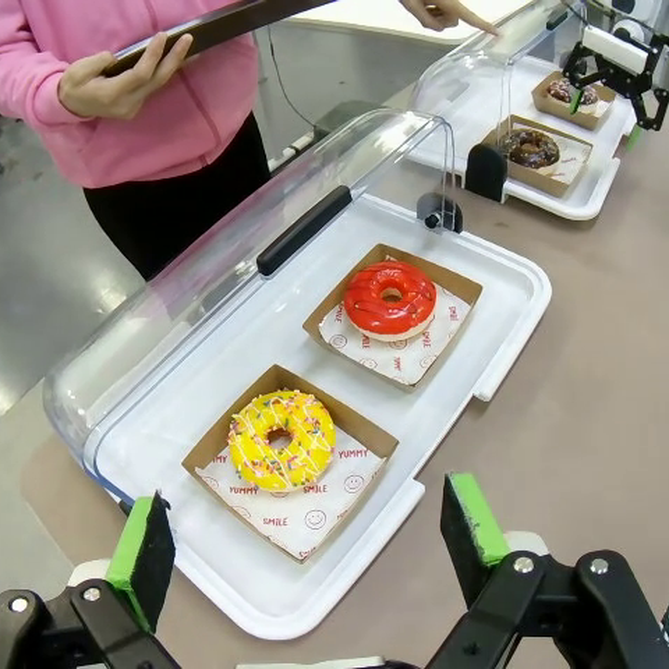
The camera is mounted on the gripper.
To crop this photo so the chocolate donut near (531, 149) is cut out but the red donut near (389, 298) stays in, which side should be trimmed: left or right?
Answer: right
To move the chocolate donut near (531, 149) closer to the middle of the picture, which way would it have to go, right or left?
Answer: left
